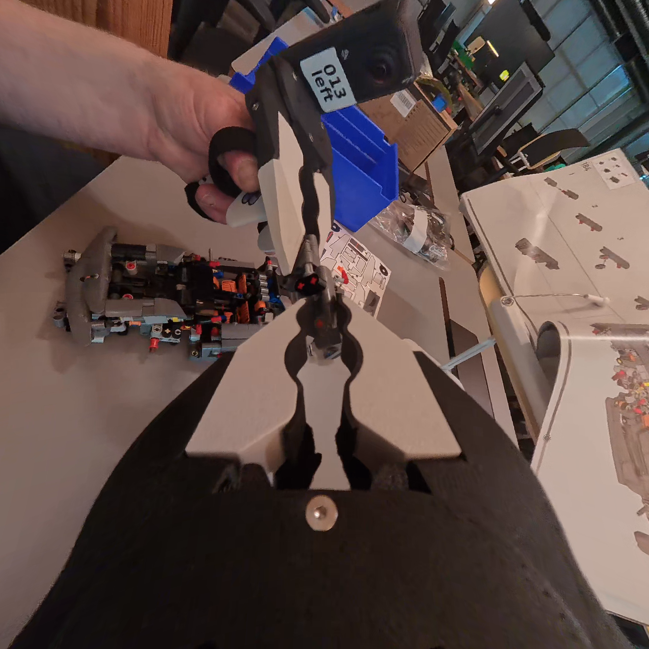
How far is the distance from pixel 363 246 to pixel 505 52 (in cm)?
660.6

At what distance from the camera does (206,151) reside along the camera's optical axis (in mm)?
208

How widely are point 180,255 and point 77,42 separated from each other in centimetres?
15.0

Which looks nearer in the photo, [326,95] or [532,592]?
[532,592]

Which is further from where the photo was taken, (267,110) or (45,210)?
(45,210)

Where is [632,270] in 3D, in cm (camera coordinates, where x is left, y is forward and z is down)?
(-33.5, 29.6, -5.9)

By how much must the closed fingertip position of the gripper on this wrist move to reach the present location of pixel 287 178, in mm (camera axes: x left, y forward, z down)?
(22, 7, -70)

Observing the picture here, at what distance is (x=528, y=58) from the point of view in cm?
453.4

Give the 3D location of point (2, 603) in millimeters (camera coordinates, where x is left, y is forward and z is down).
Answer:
(183, 154, 158)

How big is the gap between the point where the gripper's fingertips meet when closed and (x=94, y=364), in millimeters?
208

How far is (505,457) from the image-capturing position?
0.062 metres

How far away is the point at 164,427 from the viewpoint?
68 mm

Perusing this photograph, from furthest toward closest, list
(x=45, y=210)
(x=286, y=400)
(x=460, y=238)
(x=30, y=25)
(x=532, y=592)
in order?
(x=460, y=238) > (x=45, y=210) > (x=30, y=25) > (x=286, y=400) > (x=532, y=592)

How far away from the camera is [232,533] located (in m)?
0.047

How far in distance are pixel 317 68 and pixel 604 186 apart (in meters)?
0.395

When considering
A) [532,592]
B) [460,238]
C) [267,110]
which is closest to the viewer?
[532,592]

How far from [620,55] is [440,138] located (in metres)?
7.166

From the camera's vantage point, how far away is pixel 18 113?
0.209 m

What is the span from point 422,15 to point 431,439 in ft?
21.478

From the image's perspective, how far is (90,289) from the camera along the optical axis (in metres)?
0.211

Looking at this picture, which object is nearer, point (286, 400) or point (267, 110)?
point (286, 400)

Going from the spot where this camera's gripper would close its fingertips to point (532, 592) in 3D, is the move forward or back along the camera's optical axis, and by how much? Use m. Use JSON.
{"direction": "back", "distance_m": 0.112}

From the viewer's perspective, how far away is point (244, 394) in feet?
0.255

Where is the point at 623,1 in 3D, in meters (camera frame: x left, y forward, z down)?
(-4.317, 3.928, -4.654)

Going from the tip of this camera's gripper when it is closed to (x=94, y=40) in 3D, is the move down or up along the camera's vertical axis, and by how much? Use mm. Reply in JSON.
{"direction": "up", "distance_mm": 181}

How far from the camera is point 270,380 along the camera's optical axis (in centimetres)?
8.2

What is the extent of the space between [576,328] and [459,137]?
5.631 feet
